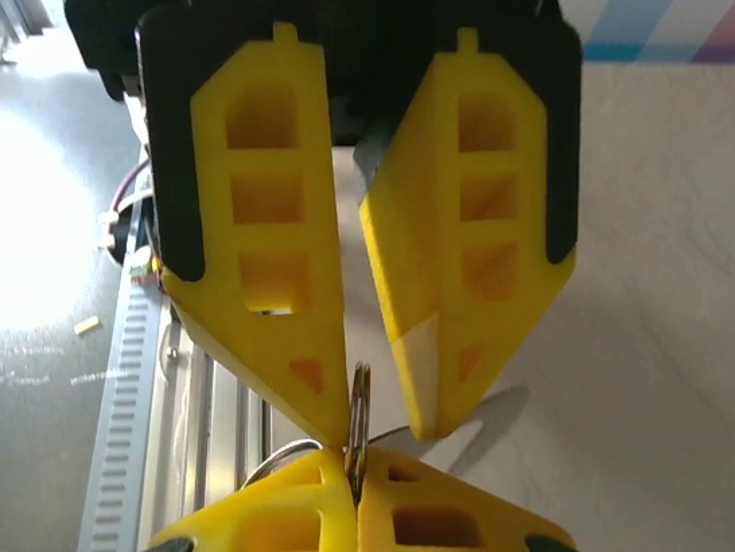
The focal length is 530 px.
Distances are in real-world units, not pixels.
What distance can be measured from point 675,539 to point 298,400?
0.456 m

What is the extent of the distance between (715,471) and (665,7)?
0.587m

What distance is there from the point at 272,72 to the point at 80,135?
57.0 centimetres

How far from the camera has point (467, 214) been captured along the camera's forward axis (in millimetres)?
91

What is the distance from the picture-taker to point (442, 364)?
86 millimetres

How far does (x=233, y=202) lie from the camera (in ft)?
0.262

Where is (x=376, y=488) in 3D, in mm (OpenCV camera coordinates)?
(1, 31, 76)

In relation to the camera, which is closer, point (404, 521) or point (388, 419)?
point (404, 521)

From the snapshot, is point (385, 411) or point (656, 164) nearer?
point (385, 411)

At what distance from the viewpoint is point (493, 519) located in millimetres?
68

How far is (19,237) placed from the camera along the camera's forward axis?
0.485 meters

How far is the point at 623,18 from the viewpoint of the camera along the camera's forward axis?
713mm

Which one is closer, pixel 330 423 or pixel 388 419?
pixel 330 423

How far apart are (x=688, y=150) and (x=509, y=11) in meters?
0.662

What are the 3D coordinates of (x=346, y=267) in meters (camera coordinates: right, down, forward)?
(-0.020, -0.008, 0.506)

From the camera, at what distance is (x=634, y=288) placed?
52.7cm

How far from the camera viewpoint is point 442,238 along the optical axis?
85 mm
